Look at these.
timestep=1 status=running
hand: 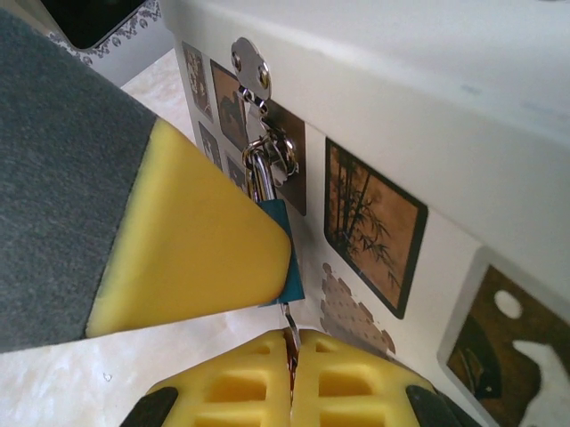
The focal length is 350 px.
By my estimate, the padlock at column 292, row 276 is 0.085 m from the camera.
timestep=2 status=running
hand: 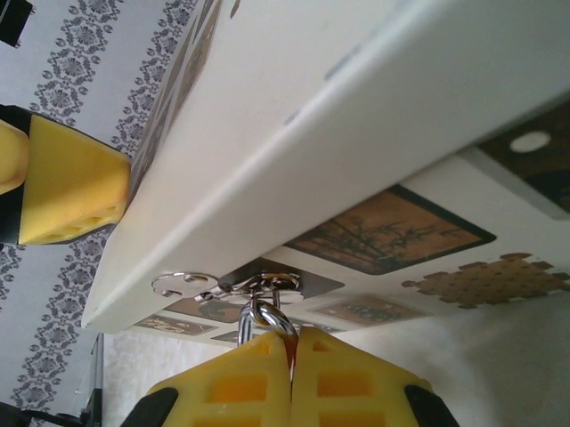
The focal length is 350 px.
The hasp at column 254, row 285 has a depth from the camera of 0.088 m.
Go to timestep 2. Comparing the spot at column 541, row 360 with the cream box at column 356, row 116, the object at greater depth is the spot at column 541, row 360.
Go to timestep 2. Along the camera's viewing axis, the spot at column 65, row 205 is 0.144 m out.
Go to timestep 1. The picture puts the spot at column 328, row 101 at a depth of 0.065 m.
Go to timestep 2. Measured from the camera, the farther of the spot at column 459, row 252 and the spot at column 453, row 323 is the spot at column 453, row 323.
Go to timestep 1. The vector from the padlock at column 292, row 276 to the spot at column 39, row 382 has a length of 0.219 m.
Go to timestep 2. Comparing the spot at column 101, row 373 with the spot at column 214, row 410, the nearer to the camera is the spot at column 214, row 410.
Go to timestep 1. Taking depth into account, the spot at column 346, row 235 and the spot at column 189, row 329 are 0.152 m apart.
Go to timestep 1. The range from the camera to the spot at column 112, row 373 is 0.199 m.
